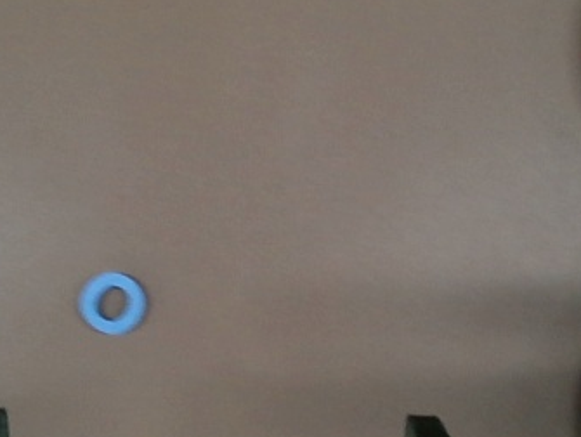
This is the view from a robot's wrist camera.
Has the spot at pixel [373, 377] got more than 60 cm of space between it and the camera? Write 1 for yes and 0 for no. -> 0
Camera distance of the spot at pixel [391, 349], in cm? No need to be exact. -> 38 cm
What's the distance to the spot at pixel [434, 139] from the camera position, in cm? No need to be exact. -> 40 cm
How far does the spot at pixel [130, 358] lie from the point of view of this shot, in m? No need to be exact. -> 0.36 m
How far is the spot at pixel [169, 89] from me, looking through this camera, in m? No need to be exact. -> 0.37 m
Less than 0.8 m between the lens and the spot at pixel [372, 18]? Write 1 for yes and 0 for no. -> 1
